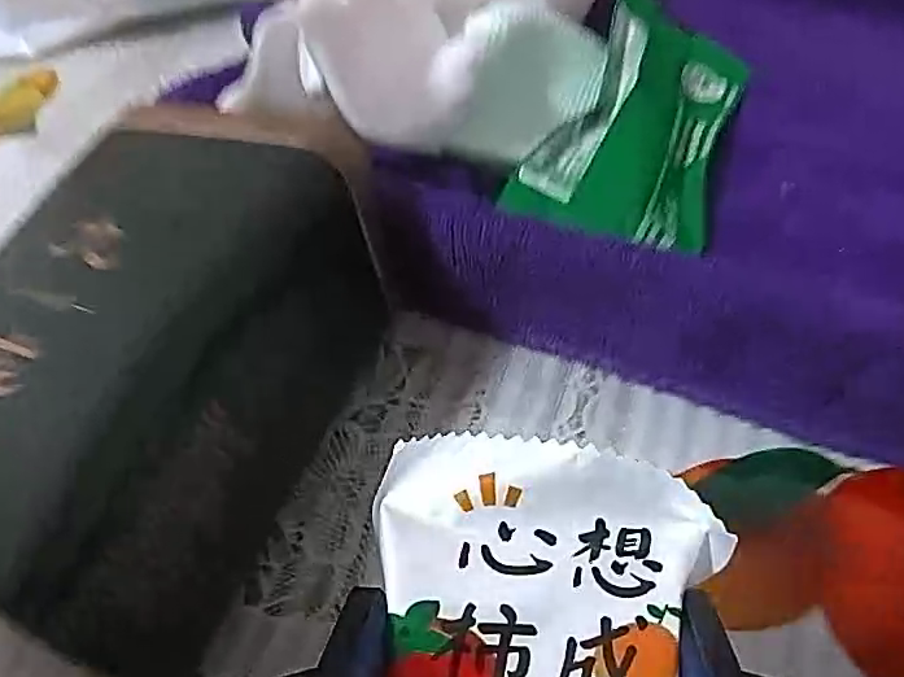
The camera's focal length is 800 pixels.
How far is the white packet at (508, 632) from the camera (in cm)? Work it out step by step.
Physical span ≈ 4.2 cm
Edge pixels: (391, 617), (678, 655)
Apparent span = √((678 − 391)² + (655 − 617)²) = 290 px
Depth = focal length × physical span / apparent span = 800 × 4.2 / 290 = 11.6 cm
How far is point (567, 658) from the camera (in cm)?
10.6
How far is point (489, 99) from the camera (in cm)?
20.1
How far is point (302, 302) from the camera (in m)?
0.160
